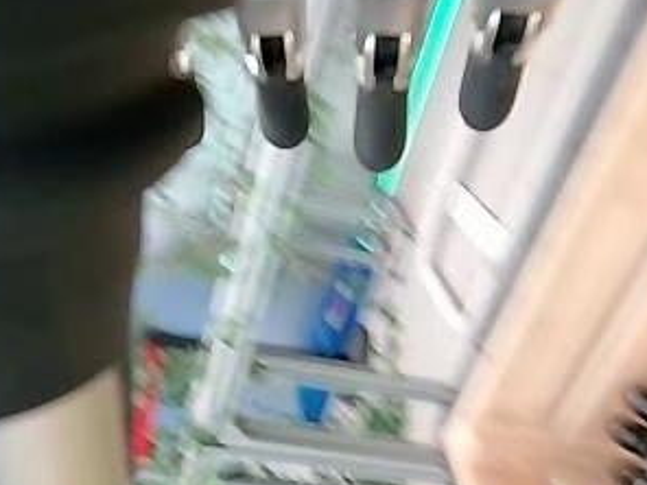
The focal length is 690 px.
Q: How far into the scene is the spot at (575, 361), counting from the camera? (Unit: centimetres)
A: 38.4 cm
Q: What is the depth separation between the spot at (97, 300) and the spot at (532, 396), the farther of the two? (Unit: centimetres)
A: 32.4 cm
Q: Please report the distance between the lens and the spot at (602, 344). (Unit: centimetres)
A: 38.0 cm
